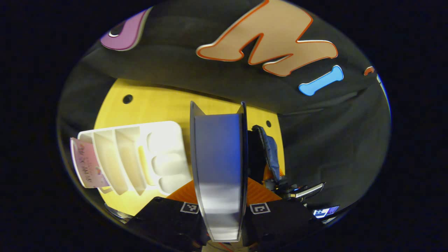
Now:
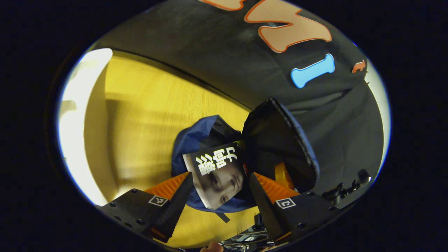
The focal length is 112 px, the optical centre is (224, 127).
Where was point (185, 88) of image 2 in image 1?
[216, 105]
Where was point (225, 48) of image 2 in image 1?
[240, 80]
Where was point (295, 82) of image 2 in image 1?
[304, 92]
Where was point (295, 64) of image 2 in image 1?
[302, 79]
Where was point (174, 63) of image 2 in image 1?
[203, 90]
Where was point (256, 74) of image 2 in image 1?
[269, 91]
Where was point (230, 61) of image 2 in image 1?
[246, 87]
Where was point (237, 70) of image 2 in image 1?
[253, 91]
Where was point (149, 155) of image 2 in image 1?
hidden
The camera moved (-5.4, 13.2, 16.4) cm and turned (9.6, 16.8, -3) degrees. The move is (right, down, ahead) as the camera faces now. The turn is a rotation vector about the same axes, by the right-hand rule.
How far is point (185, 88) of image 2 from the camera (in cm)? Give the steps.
Match in image 1: (216, 105)
Lens distortion: too large to triangulate
Depth by eye ≈ 40.1 cm
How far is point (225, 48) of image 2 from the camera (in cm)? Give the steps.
Match in image 1: (240, 80)
Lens distortion: too large to triangulate
Depth by eye ≈ 25.4 cm
